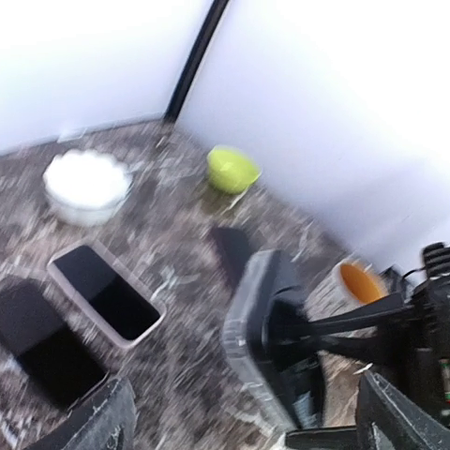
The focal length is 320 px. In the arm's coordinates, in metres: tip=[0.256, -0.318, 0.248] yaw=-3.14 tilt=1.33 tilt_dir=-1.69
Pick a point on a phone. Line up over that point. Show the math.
Phone: at (28, 327)
Going straight down, the gripper lands: below the picture
Offset right in the picture ~ -0.139 m
Offset up in the picture ~ 0.110 m
Picture right, in the arm's axes = (cos(yaw), sin(yaw)) = (cos(-3.14), sin(-3.14)) = (-1.000, -0.002)
Picture up, in the arm's axes = (-sin(yaw), cos(yaw)) = (0.002, -1.000)
Move = offset right * picture right + offset up * picture up = -0.139 * (-1.000, -0.002) + 0.110 * (0.002, -1.000) = (0.139, -0.110) m
Goal = tip + move = (0.256, -0.318) + (0.139, -0.110) = (0.395, -0.428) m
Distance to move = sqrt(0.139**2 + (-0.110)**2) = 0.177 m
Lined up before moving (within 0.02 m)? 0.177 >= 0.02, so no
